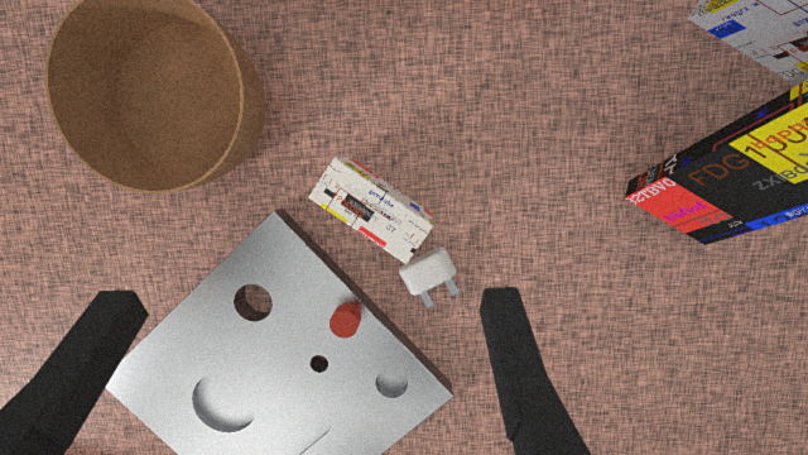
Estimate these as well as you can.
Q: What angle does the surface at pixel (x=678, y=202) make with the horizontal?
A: 57 degrees.
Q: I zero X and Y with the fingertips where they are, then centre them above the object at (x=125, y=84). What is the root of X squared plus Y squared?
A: 6.6 inches.
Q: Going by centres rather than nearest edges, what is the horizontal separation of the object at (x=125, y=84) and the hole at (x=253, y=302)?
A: 6.2 inches.
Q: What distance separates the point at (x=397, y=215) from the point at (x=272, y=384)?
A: 7.2 inches.
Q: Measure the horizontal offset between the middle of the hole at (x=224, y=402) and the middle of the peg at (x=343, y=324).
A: 5.1 inches.
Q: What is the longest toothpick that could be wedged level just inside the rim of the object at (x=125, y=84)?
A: 4.9 inches.
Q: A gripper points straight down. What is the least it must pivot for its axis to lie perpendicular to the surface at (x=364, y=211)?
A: 0 degrees.
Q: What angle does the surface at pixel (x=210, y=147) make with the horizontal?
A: 0 degrees.
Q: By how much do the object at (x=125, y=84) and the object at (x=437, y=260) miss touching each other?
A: 5.6 inches.
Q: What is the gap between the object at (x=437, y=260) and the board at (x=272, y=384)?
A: 1.2 inches.
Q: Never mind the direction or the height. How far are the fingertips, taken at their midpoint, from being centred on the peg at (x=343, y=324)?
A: 3.3 inches.
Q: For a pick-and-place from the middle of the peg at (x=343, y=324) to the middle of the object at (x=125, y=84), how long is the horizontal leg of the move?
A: 7.9 inches.
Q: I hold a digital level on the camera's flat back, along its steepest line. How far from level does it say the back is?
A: 10 degrees.
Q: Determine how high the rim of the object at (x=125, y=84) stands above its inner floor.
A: 1.9 inches.
